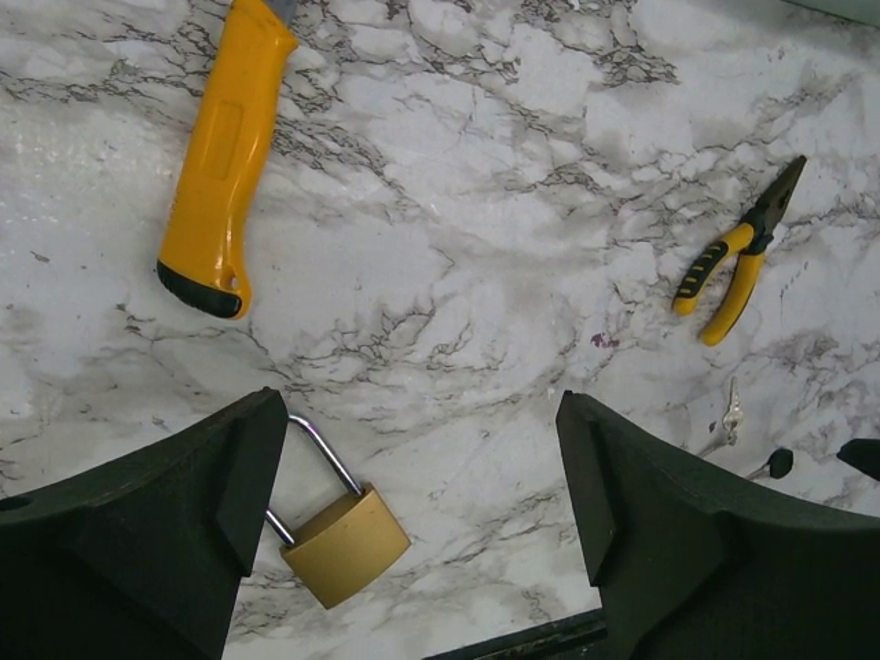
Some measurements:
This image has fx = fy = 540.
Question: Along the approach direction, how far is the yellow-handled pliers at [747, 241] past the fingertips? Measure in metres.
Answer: around 0.211 metres

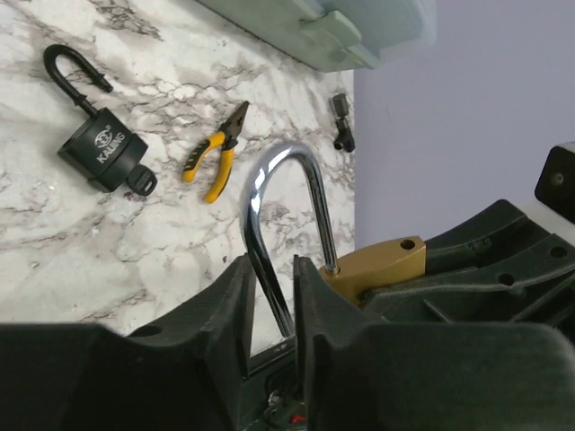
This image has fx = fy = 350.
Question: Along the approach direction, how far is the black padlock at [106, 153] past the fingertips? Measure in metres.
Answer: around 0.144 metres

